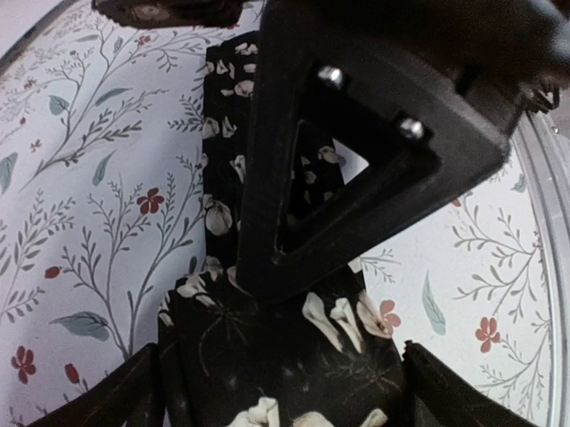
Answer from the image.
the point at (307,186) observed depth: 13.9 cm
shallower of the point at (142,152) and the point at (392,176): the point at (392,176)
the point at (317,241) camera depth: 8.1 cm
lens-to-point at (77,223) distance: 13.0 cm
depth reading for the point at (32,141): 15.1 cm
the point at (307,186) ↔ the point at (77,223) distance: 11.7 cm
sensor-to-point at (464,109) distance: 5.6 cm
